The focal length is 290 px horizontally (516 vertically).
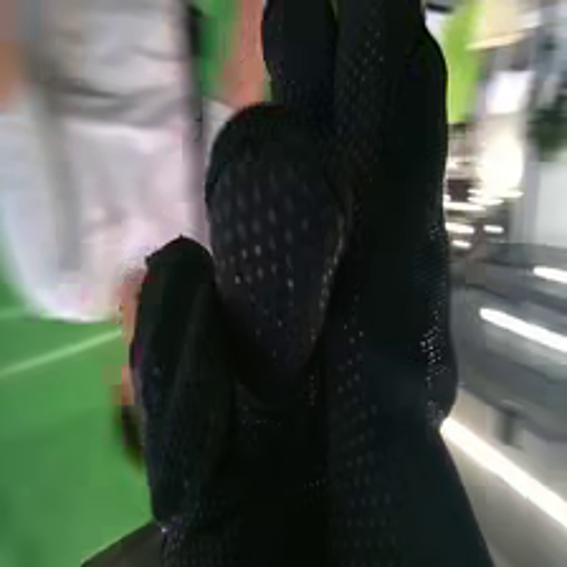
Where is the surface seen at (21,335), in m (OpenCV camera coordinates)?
(-0.813, 0.093, 0.872)

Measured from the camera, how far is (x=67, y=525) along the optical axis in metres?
0.986

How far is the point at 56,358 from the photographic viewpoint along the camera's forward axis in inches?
36.75

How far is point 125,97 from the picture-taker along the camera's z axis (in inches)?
23.52

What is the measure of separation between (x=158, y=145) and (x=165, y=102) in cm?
5.7

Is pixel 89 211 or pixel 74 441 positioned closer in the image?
pixel 89 211

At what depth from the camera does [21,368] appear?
88.0 centimetres

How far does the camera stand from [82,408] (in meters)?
0.996

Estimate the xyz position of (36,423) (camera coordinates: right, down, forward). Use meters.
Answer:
(-0.805, 0.259, 0.916)

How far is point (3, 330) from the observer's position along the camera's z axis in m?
0.848

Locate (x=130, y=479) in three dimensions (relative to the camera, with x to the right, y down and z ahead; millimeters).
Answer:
(-618, 443, 1128)

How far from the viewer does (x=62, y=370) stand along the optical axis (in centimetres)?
94.6

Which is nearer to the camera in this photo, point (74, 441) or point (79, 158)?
point (79, 158)

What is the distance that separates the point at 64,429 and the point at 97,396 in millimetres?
107

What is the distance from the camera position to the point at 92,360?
1.003 meters

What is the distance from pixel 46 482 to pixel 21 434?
122 millimetres

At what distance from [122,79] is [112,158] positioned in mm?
95

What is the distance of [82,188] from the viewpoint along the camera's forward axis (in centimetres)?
59.8

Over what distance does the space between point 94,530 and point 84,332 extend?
419 mm

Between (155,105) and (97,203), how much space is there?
173 millimetres
